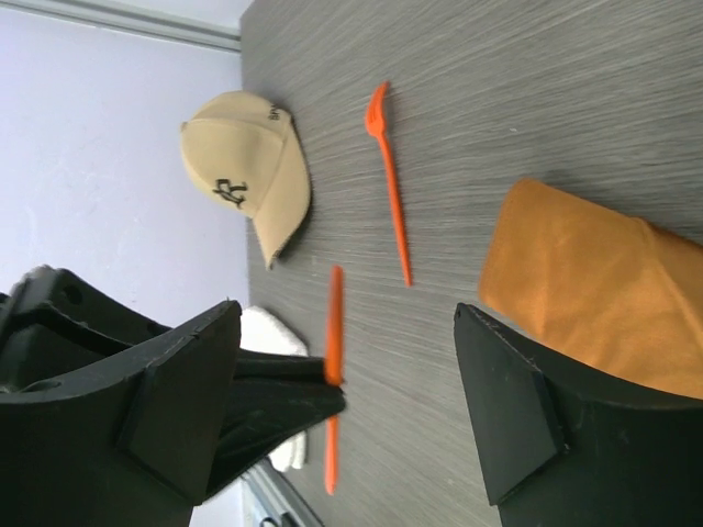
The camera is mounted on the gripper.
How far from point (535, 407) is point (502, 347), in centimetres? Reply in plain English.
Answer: The vector from point (502, 347) to point (535, 407) has a length of 2.1 centimetres.
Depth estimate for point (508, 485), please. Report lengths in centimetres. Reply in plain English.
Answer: In this image, the depth of point (508, 485) is roughly 9.9 centimetres.
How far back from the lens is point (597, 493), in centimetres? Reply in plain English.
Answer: Point (597, 493) lies at roughly 6.7 centimetres from the camera.
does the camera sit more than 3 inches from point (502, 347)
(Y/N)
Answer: Y
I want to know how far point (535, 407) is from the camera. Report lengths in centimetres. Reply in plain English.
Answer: In this image, the depth of point (535, 407) is roughly 8.3 centimetres.
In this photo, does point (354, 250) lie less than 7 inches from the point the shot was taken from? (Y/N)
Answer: N
